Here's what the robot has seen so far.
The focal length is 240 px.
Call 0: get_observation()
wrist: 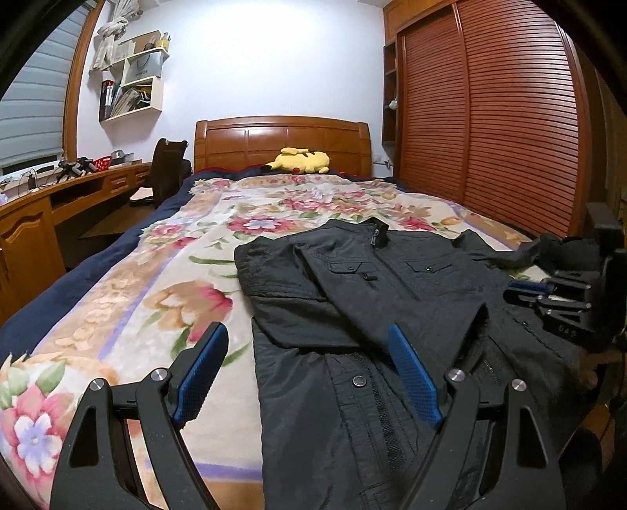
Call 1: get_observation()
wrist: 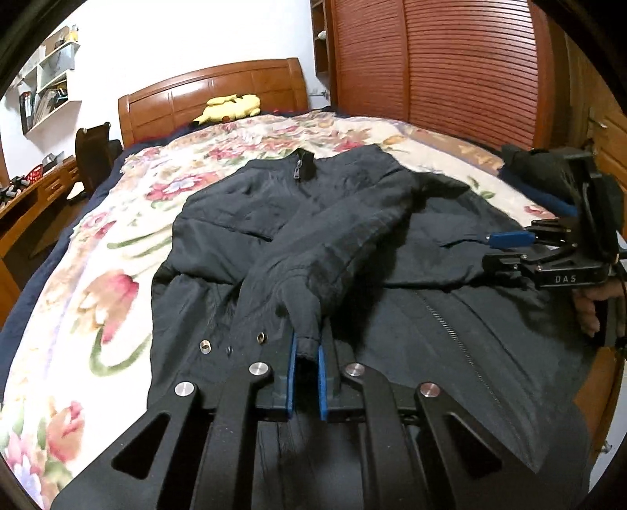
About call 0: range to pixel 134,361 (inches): 8
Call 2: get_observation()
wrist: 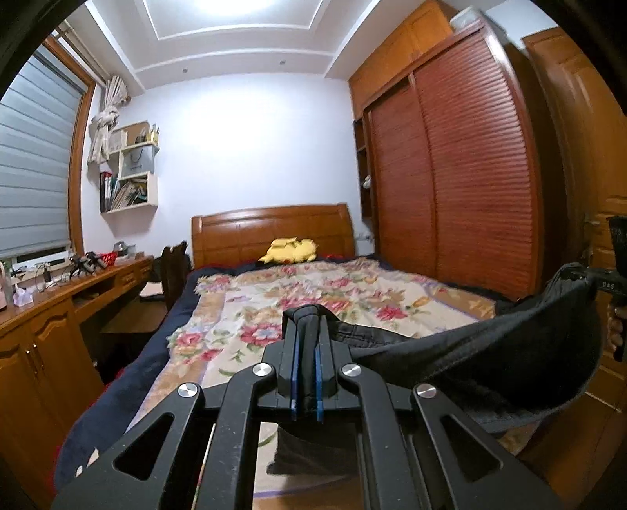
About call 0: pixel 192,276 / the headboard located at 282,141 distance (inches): 62
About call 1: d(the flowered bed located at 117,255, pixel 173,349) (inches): 11
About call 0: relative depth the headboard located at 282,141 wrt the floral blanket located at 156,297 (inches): 52
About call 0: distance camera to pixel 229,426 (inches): 7
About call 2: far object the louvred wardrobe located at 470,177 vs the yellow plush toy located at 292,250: yellow plush toy
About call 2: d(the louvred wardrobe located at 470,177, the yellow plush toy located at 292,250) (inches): 53
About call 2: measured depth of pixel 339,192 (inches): 87
